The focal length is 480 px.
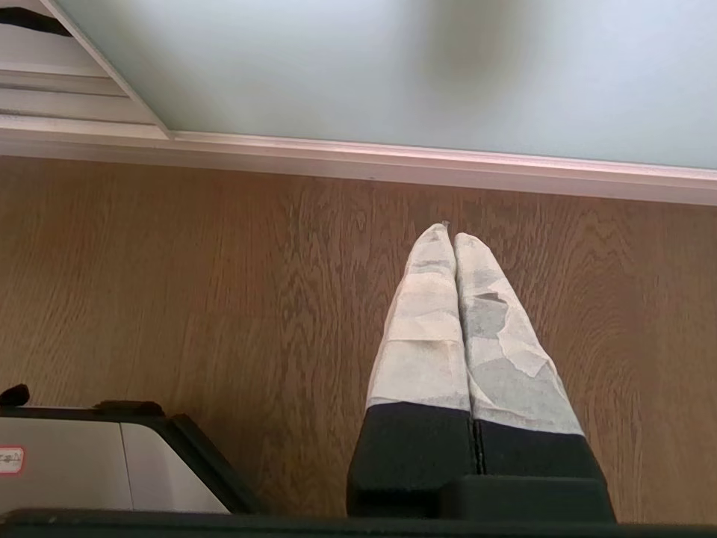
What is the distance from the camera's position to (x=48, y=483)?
1.453 feet

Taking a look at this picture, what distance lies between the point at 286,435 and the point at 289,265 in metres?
0.245

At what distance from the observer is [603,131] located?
571 mm

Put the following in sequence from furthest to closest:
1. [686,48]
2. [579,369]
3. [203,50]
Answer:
[579,369]
[203,50]
[686,48]

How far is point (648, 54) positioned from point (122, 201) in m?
0.739

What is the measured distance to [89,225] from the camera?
0.777m

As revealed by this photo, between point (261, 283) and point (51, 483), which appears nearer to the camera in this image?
point (51, 483)

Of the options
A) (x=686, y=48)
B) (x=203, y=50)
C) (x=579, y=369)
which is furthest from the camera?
(x=579, y=369)

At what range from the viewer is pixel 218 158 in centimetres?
75.2

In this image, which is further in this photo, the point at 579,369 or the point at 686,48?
the point at 579,369

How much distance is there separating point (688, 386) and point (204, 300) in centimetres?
73.5

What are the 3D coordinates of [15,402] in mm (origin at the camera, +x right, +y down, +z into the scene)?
(-368, 144, 552)

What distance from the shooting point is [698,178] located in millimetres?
645

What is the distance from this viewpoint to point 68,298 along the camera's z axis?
753mm

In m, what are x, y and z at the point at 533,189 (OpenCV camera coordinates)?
(0.276, -0.125, 0.730)

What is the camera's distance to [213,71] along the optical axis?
22.05 inches

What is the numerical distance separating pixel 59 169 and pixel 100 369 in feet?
1.068

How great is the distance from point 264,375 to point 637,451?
552mm

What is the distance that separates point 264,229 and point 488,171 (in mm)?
352

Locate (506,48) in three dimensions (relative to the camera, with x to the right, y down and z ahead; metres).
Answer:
(0.147, -0.218, 0.461)

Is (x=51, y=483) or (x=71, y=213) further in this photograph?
(x=71, y=213)

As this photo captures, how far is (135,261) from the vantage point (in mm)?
759

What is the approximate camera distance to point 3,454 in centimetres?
44.7
